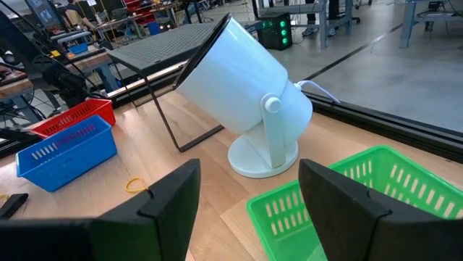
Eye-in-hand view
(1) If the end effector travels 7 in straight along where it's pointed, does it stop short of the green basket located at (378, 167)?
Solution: no
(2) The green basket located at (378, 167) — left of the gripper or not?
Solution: no
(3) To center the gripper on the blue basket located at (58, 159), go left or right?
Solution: left
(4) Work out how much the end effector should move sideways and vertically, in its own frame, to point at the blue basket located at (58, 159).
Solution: 294 mm to the left, then 124 mm down
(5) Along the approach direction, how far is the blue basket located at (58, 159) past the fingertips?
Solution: 245 mm
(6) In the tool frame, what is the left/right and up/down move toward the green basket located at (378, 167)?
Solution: 138 mm to the right, then 63 mm down
